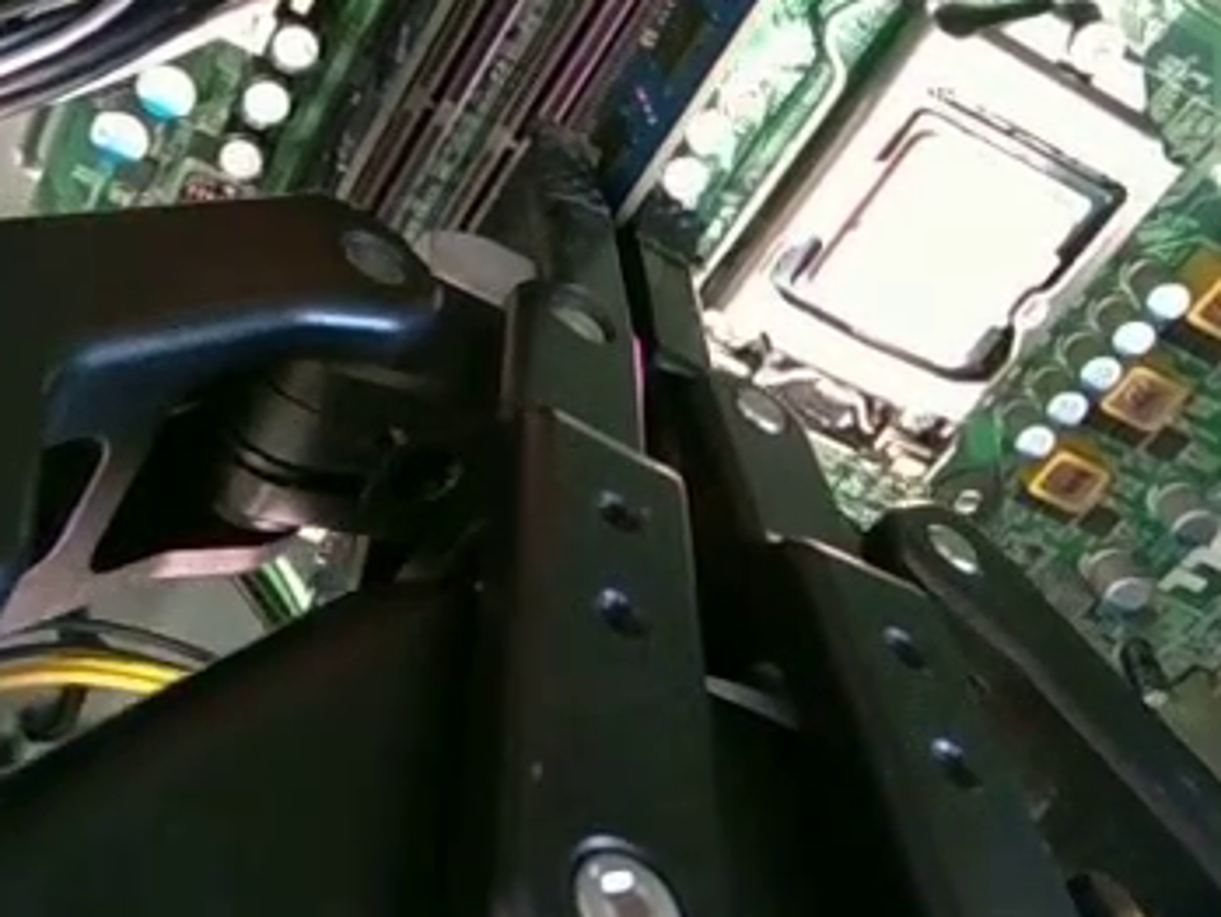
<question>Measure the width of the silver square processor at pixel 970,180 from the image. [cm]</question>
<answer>about 5.6 cm</answer>
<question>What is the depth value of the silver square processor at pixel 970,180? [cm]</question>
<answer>about 19.2 cm</answer>
